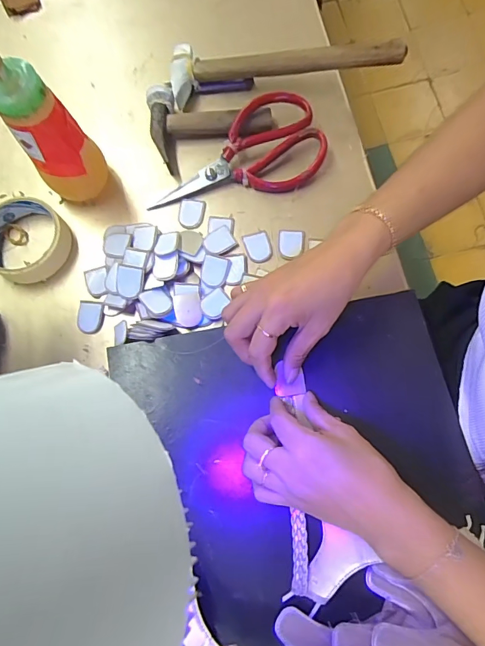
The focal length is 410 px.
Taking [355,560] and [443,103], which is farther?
[443,103]

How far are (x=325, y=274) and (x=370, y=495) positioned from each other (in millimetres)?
169

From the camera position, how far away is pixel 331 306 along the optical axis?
1.076 feet

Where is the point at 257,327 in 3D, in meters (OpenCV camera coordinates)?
(0.013, 0.005, 0.329)

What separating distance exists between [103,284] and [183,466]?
20.5 centimetres

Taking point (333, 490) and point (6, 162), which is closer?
point (333, 490)

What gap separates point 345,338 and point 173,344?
161mm

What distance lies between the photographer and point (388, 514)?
262 millimetres

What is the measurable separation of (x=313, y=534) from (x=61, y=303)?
13.15 inches

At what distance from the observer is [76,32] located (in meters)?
0.533

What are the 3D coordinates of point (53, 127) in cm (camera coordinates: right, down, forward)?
(-16.4, -16.8, 38.5)

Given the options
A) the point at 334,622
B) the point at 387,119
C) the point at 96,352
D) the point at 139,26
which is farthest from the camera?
the point at 387,119

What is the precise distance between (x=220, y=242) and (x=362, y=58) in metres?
0.246

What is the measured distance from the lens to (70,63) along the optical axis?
1.701 ft

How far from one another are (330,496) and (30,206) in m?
0.420

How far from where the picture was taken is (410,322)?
0.374 metres

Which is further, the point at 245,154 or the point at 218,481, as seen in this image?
the point at 245,154

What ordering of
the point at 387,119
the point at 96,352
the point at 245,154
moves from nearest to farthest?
the point at 96,352
the point at 245,154
the point at 387,119

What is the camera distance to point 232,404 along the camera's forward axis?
14.66 inches

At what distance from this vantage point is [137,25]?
0.535m

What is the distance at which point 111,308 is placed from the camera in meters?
0.422

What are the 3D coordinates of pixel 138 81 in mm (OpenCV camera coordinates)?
(-118, -274, 506)

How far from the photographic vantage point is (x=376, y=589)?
11.81 inches
